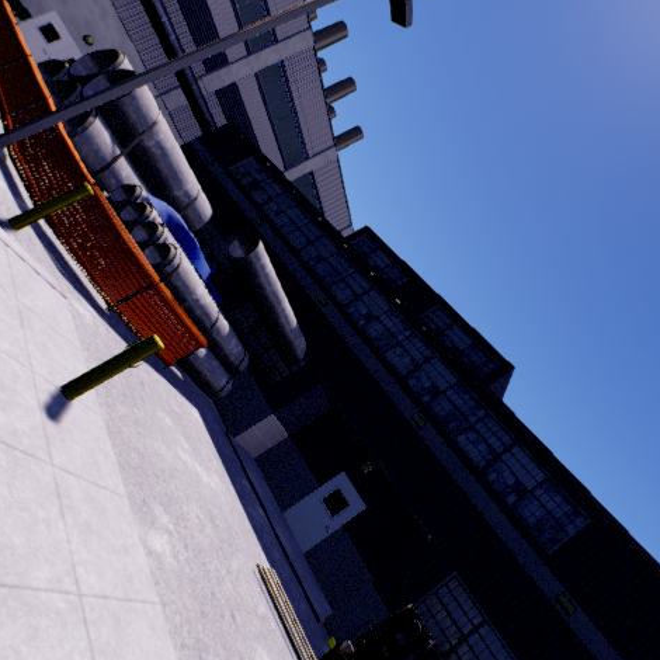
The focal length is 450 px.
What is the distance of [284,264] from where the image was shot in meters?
19.1

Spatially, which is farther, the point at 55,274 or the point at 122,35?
the point at 122,35

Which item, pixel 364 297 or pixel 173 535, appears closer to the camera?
pixel 173 535

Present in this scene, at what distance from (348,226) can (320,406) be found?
2696 centimetres

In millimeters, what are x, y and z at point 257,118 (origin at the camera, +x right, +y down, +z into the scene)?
(-4666, -13892, 30108)

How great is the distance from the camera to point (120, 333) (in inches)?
391

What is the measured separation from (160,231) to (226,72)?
19.1 metres

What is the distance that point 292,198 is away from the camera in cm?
2157

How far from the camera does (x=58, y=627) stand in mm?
3217

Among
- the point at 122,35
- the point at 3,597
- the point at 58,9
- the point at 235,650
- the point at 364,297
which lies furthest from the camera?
the point at 122,35

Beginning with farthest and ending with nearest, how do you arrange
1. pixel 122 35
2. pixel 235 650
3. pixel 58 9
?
1. pixel 122 35
2. pixel 58 9
3. pixel 235 650

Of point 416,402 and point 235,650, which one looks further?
point 416,402

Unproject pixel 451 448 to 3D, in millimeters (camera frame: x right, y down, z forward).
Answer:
(3687, 3581, 13291)

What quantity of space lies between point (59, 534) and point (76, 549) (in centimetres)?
21

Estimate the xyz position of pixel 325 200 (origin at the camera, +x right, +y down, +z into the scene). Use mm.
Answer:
(-303, -10738, 37452)

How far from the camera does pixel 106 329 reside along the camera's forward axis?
360 inches

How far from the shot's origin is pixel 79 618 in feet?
11.3

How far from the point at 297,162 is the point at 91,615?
1324 inches

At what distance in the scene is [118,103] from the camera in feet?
47.8

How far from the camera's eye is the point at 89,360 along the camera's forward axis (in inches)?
287

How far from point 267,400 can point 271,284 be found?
4441mm

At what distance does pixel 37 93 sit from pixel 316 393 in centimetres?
1130

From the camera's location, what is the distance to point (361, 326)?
1673 centimetres
